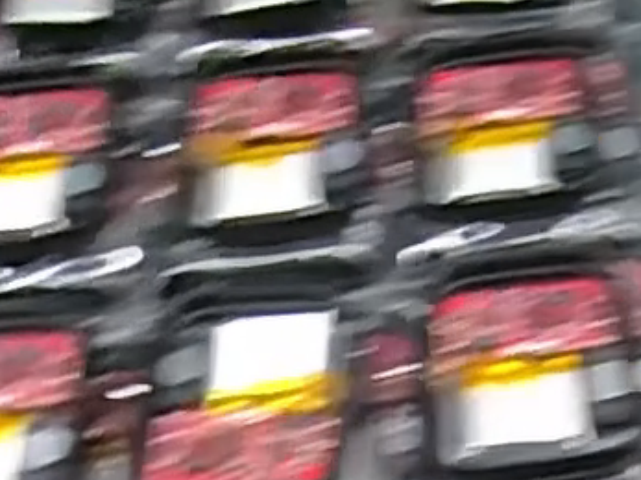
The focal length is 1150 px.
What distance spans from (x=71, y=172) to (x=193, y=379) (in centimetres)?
5.7

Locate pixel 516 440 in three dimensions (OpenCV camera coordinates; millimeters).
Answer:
(33, 34, 190)

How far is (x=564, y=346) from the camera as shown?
19.9cm

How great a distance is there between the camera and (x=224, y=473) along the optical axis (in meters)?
0.194

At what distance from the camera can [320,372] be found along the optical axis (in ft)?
0.679

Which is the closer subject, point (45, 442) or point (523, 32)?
point (45, 442)

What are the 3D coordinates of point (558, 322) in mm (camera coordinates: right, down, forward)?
(43, 15, 201)

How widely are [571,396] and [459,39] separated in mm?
89

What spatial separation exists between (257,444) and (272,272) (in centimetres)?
3.8

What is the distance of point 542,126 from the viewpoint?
22.8 cm

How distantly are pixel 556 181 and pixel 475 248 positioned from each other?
0.073ft

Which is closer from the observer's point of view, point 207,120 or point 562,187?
point 562,187

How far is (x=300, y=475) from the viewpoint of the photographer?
19.0 centimetres

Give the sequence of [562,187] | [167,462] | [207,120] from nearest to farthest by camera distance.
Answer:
[167,462] → [562,187] → [207,120]

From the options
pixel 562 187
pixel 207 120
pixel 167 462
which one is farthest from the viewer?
pixel 207 120

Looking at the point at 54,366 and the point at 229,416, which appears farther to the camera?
the point at 54,366

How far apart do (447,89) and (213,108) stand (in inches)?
1.92

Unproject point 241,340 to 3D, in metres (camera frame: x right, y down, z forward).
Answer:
(-0.014, 0.018, 0.213)

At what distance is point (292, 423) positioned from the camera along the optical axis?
0.649 ft

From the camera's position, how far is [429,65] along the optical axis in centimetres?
24.2

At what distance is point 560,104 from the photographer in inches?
9.05

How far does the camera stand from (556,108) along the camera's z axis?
229mm
